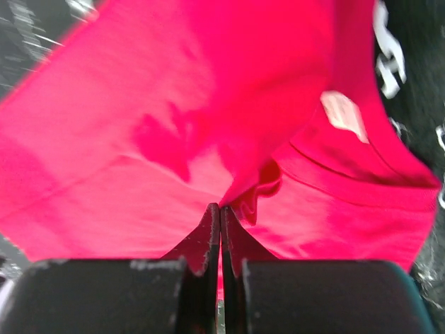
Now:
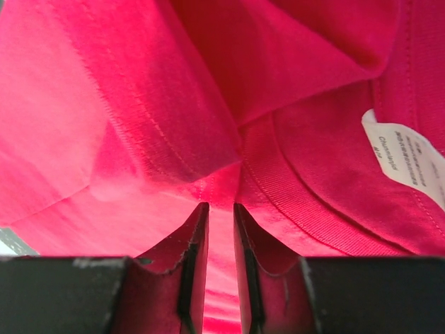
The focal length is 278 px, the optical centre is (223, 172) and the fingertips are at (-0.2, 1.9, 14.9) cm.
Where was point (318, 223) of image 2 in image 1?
[299, 169]
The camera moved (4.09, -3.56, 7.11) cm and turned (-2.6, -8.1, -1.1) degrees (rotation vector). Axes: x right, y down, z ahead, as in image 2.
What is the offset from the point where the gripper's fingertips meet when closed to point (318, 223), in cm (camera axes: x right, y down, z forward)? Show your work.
Same point in image 1: (299, 169)
Lens distortion: small
With the camera's turn undone = (299, 169) rotated by (2.6, 8.1, 1.1) degrees = (344, 158)
Parallax in y = 158 - 223 = -65 px
Pixels from centre = 158 - 172 = -14 px
Depth = (focal length · move down - pixels from centre · move ahead) / parallax = (278 · (-3.56) - (-14) · 7.11) / (-65) = (-989.68 - (-99.54)) / (-65) = -890.14 / (-65) = 13.7 cm
Right of the camera = (x - centre x) · depth / focal length = (318 - 223) · 13.7 / 278 = 4.7 cm
Down from the camera = (y - centre y) · depth / focal length = (223 - 172) · 13.7 / 278 = 2.5 cm
Offset = (right, down, depth) - fingertips = (4.7, 2.5, 13.7) - (-0.2, 1.9, 14.9) = (4.9, 0.6, -1.2) cm
Between the fingers? maybe
